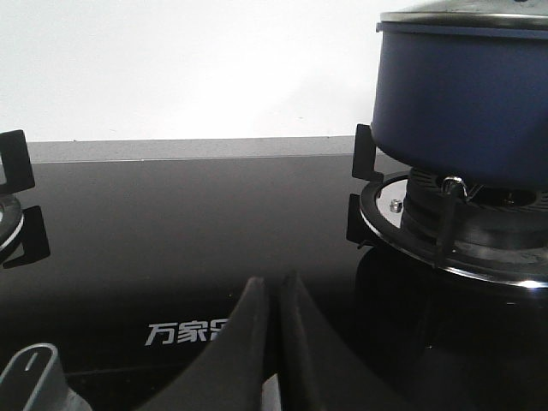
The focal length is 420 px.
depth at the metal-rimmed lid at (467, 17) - 8.4 in
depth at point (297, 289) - 3.8 in
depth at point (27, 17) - 18.6 in
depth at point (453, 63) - 8.9 in
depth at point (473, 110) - 8.9 in
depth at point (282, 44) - 20.5 in
